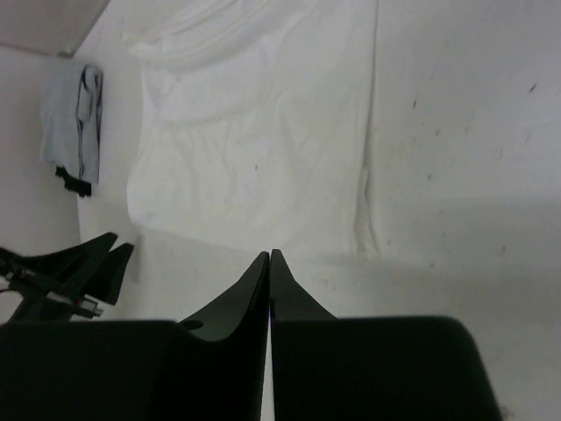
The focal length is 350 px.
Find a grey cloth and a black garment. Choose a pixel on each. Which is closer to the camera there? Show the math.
Grey cloth: pixel (71, 94), depth ≈ 53.2 cm
Black garment: pixel (73, 184), depth ≈ 62.1 cm
Depths: 53.2 < 62.1
Closer to the camera: grey cloth
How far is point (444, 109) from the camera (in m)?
0.173
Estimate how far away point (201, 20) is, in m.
0.325
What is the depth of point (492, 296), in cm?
16.3
